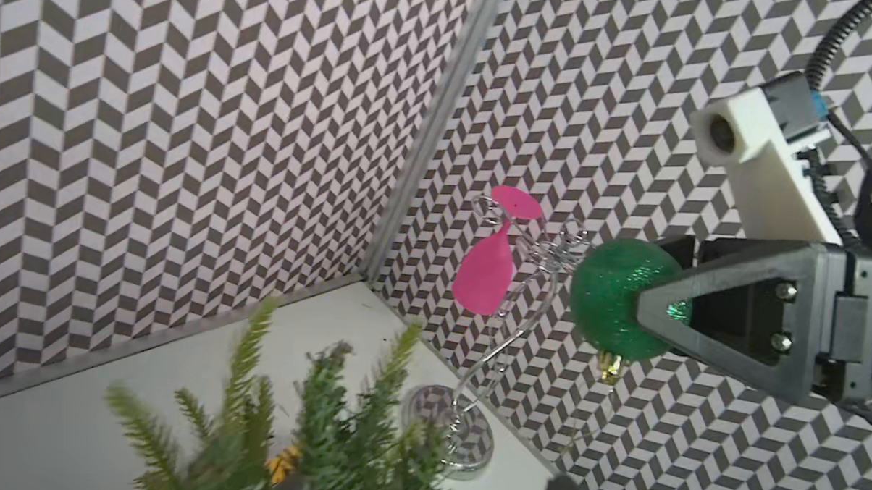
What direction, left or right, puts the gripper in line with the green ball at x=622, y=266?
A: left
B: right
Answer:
B
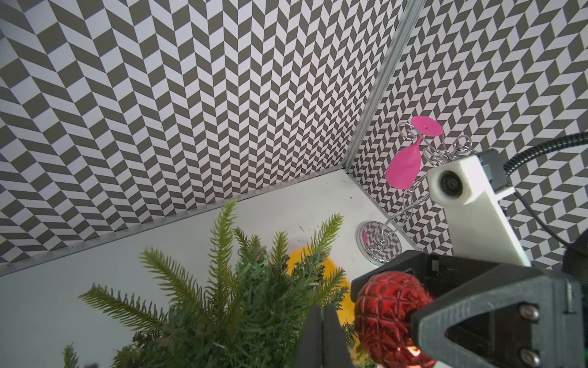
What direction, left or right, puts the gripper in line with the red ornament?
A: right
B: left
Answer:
A
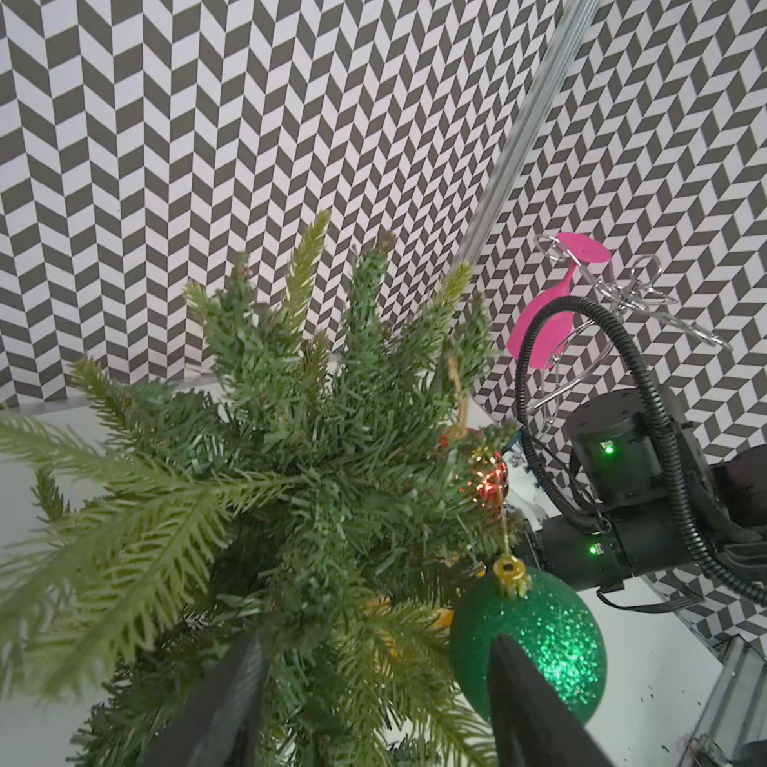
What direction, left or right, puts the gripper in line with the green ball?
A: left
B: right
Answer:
B
